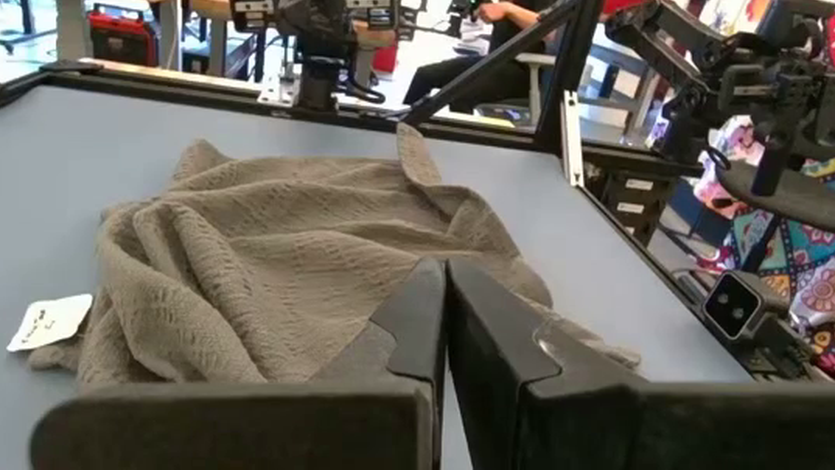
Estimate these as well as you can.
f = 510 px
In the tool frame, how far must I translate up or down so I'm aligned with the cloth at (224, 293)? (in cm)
In gripper coordinates, the vertical correction needed to align with the cloth at (224, 293) is 11.1 cm down.
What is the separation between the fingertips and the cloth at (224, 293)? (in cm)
24.4 cm.
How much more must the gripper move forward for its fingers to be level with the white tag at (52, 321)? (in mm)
Something like 164 mm.
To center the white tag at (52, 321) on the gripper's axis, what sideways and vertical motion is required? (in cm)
Move the gripper 22.2 cm to the left and 12.2 cm down.
